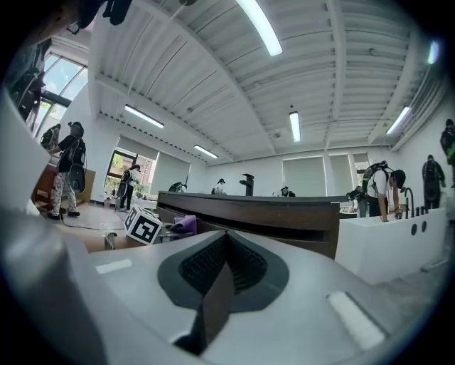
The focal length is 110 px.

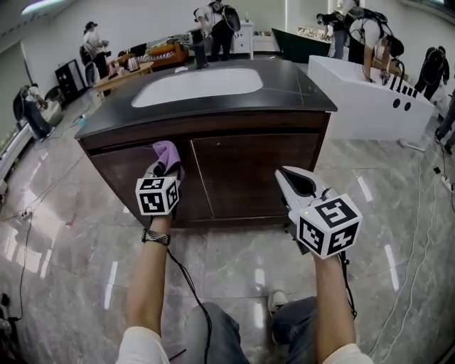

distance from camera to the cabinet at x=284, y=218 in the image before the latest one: 20 centimetres
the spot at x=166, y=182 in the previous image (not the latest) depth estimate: 446 centimetres
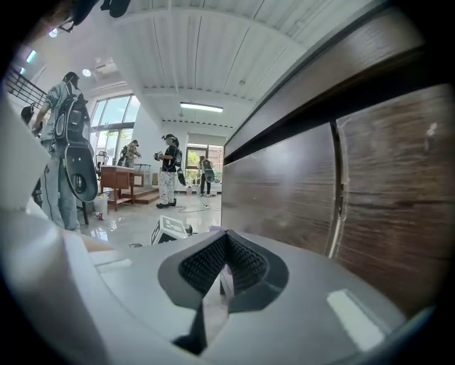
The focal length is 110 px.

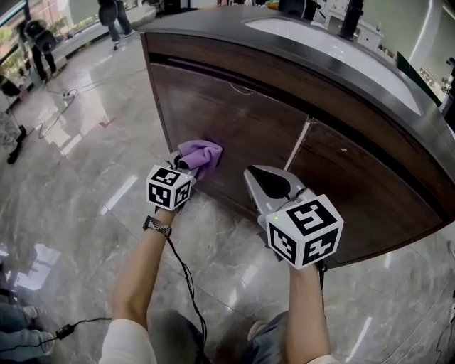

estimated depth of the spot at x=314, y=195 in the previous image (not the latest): 9 centimetres
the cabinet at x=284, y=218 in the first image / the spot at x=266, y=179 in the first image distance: 425 centimetres
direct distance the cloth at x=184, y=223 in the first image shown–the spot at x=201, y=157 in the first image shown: 545 centimetres
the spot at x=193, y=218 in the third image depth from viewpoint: 151 centimetres
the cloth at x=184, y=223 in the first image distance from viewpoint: 28 centimetres
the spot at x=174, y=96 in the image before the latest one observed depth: 249 centimetres
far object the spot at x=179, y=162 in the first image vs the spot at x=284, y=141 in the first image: the spot at x=179, y=162 in the first image
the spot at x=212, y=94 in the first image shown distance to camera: 203 centimetres
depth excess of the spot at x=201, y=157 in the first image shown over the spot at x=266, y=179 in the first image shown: 127 centimetres
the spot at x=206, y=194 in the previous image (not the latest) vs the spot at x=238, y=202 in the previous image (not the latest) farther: the spot at x=206, y=194 in the previous image (not the latest)
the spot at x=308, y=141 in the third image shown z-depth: 9 centimetres
